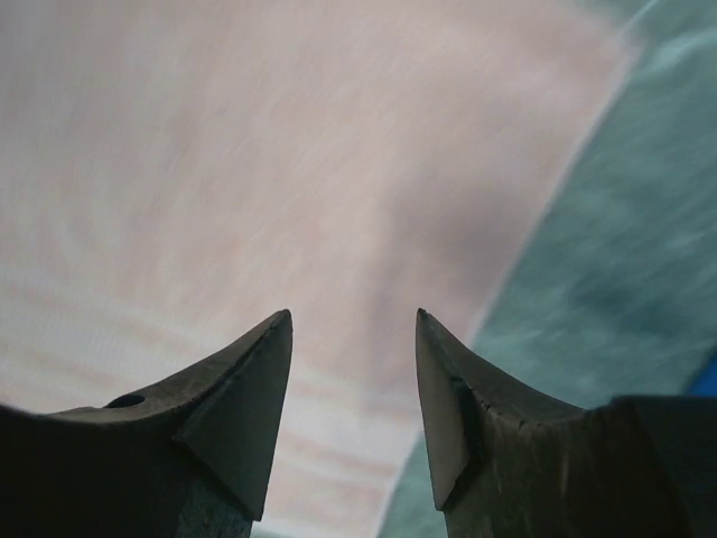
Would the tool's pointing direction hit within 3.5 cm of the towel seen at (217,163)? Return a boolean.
false

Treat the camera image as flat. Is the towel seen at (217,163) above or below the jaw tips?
above

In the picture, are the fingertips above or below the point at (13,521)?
above

